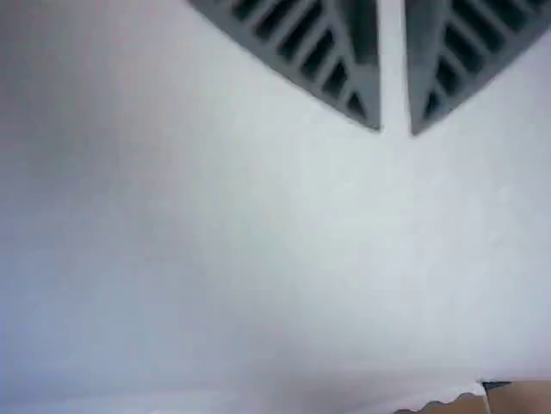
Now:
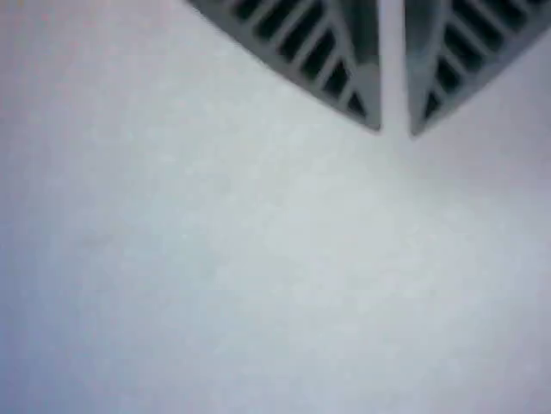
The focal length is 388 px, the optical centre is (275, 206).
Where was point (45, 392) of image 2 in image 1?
out of view
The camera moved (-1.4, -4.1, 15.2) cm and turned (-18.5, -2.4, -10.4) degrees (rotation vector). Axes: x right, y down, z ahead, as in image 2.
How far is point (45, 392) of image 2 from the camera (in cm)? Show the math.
Same point in image 1: out of view, so can't triangulate
Depth: about 16.6 cm
